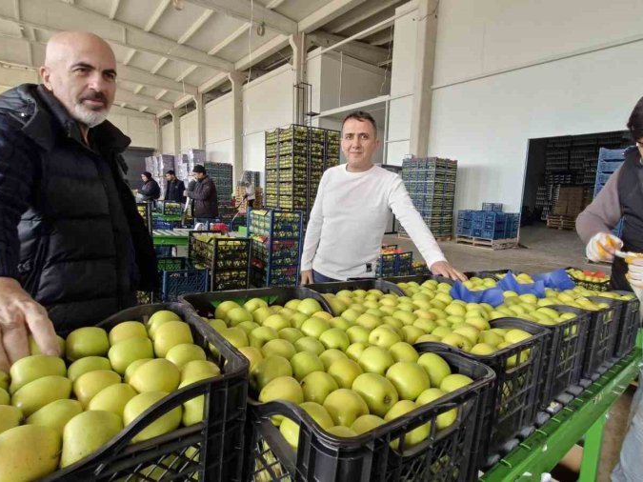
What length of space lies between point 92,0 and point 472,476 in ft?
51.2

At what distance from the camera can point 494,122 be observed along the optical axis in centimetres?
910

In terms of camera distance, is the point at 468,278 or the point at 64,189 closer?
the point at 64,189

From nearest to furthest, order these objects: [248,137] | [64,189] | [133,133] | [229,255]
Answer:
[64,189]
[229,255]
[248,137]
[133,133]

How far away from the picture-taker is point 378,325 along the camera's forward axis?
3.99 feet

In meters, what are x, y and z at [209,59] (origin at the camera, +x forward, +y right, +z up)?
(15.67, -4.70, 7.63)

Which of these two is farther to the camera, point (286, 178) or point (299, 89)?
point (299, 89)

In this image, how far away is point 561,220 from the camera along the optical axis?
12403mm

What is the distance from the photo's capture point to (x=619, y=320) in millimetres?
1552

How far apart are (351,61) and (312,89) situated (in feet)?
5.64

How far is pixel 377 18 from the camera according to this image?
1239 cm

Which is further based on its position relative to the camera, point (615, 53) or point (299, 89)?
point (299, 89)

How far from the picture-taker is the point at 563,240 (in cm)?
994

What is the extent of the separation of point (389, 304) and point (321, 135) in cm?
853

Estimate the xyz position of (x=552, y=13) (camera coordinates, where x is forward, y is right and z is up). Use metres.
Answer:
(7.74, 4.95, 4.86)

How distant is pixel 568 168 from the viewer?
12894mm

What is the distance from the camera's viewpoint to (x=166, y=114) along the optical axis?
27276mm

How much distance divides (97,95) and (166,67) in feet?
64.0

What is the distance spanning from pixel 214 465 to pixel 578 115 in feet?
31.2

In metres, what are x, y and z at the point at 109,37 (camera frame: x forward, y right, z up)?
(12.52, -7.06, 6.78)

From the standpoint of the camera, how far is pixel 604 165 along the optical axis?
6652 millimetres

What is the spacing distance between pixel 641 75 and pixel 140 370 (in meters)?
9.36

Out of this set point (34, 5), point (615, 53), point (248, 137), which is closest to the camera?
point (615, 53)
